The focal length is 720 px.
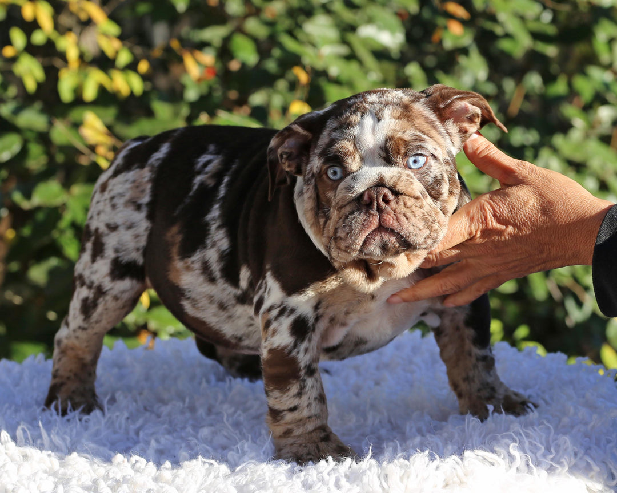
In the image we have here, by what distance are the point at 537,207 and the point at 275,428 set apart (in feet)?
4.16

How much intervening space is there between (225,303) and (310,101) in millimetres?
2202

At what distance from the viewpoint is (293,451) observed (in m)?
2.57

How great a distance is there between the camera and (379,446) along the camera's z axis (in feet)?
8.85

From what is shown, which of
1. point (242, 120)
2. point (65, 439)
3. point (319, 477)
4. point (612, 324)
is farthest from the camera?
point (612, 324)

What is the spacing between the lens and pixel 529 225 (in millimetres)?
2660

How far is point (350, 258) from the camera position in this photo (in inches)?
94.1

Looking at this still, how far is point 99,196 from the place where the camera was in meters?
3.42

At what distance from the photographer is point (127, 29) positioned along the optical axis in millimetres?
5758

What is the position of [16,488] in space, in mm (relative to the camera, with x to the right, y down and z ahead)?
(-932, 772, 2283)

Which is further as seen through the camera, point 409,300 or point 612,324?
point 612,324

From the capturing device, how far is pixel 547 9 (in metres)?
5.32

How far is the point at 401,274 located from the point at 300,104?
219cm

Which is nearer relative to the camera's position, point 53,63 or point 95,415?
point 95,415

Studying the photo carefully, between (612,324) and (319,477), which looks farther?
(612,324)

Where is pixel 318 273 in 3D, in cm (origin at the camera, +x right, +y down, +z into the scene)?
(4, 9, 254)

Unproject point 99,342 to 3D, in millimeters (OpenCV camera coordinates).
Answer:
(-976, 447, 3346)

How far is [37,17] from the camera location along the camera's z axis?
15.5 feet

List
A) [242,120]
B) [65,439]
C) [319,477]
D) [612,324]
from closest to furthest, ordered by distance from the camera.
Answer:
[319,477]
[65,439]
[242,120]
[612,324]

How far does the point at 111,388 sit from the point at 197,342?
53cm

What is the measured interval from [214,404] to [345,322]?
89cm

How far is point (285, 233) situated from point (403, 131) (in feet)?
1.83

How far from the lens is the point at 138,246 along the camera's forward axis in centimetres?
326
